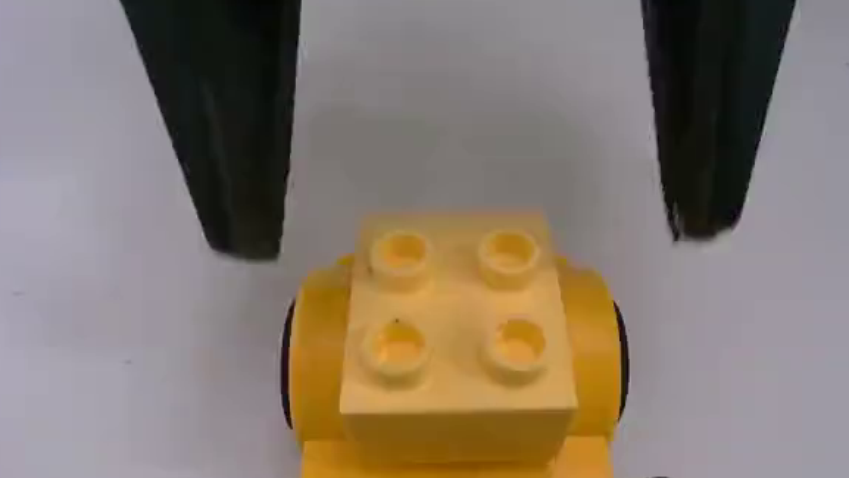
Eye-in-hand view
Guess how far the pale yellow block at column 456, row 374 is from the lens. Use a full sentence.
From the look of it, the pale yellow block at column 456, row 374 is 81 millimetres from the camera.
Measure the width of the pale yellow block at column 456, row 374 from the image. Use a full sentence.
The width across the pale yellow block at column 456, row 374 works out to 32 millimetres.
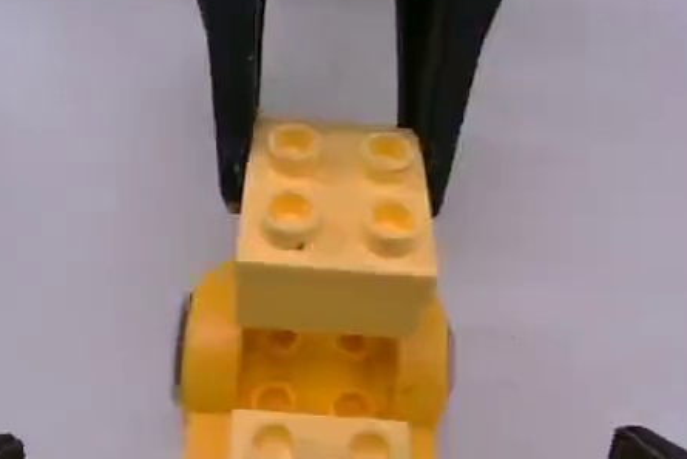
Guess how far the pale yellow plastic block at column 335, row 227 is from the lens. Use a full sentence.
From the look of it, the pale yellow plastic block at column 335, row 227 is 101 millimetres from the camera.
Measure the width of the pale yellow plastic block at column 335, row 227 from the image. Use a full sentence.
The width across the pale yellow plastic block at column 335, row 227 works out to 32 millimetres.
